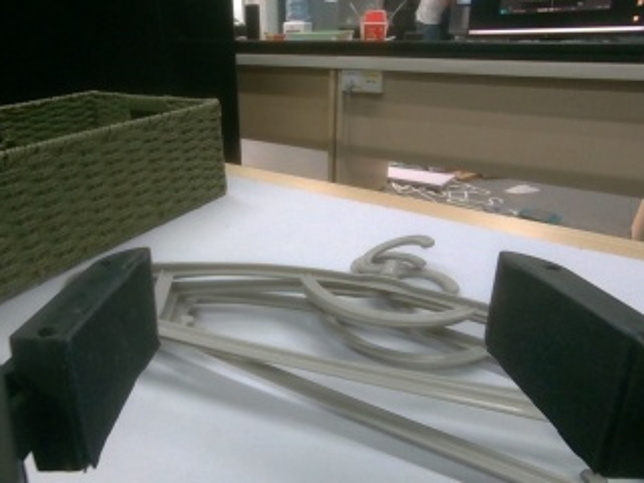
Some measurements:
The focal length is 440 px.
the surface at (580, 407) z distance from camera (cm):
8.0
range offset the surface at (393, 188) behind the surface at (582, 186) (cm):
85.6
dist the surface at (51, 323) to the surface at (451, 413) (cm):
24.3
